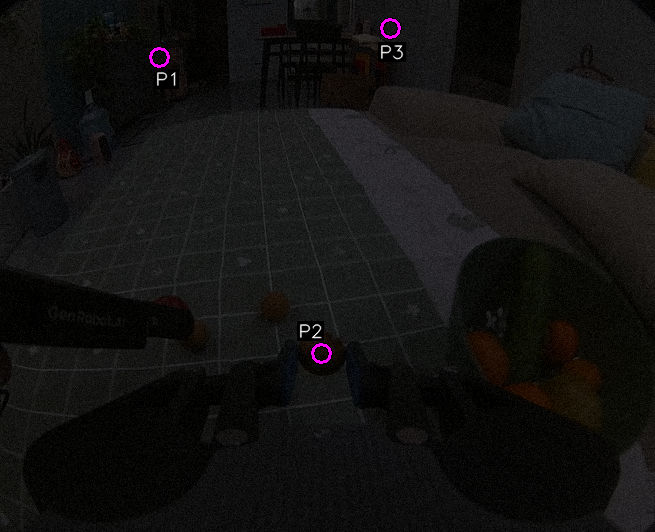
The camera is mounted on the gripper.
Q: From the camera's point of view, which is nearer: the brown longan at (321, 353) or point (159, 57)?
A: The brown longan at (321, 353).
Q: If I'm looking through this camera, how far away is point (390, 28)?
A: About 208.4 cm.
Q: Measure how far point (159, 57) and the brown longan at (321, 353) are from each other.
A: About 517.1 cm.
